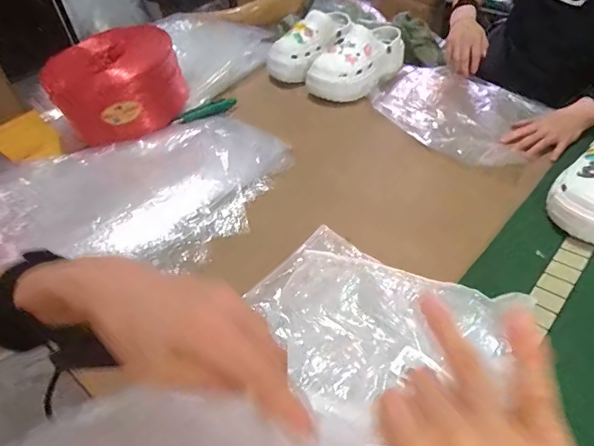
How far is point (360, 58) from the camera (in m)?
0.844
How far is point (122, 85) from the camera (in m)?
0.726
